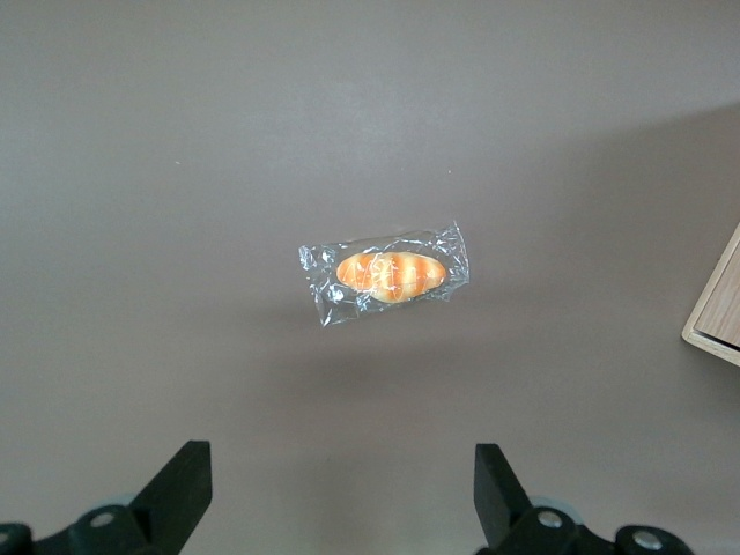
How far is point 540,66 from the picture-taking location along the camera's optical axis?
1.710 feet

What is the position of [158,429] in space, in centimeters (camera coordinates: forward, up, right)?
(60.8, -19.9, -29.2)

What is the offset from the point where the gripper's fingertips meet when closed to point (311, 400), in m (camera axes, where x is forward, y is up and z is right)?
(0.436, -0.104, -0.070)

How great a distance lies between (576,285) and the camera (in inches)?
22.56

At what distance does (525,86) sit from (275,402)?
0.506m

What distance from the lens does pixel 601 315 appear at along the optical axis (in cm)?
58.0

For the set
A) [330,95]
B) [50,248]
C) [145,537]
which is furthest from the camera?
[50,248]

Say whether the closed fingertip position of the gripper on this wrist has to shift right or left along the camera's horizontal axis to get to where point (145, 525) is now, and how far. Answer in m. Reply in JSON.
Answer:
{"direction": "left", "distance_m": 0.044}

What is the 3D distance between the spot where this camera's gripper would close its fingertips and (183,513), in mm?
57

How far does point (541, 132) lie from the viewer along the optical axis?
0.536 meters

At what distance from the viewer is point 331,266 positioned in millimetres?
561

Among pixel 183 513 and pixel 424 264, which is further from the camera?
pixel 424 264

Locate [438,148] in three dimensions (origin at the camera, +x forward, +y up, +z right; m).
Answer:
(0.540, 0.163, 0.079)

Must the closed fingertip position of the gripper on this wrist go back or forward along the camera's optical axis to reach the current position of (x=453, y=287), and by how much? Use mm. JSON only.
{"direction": "forward", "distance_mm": 407}

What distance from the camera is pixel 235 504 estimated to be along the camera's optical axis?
2.067 ft

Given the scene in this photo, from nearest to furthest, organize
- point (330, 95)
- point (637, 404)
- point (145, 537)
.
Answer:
point (145, 537) < point (330, 95) < point (637, 404)

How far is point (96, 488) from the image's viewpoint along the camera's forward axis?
62.4 cm

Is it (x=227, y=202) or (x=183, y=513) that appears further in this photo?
(x=227, y=202)

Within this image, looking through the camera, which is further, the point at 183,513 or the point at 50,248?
the point at 50,248

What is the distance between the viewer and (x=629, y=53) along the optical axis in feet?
1.703

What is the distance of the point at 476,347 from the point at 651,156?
31.6 centimetres

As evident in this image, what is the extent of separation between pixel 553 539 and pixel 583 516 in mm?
660

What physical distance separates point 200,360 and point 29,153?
12.74 inches

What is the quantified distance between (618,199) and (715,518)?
0.483 m

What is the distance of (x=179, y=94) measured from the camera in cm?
52.6

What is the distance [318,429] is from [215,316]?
20.5cm

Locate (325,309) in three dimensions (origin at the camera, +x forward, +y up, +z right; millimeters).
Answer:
(573, -33, -61)
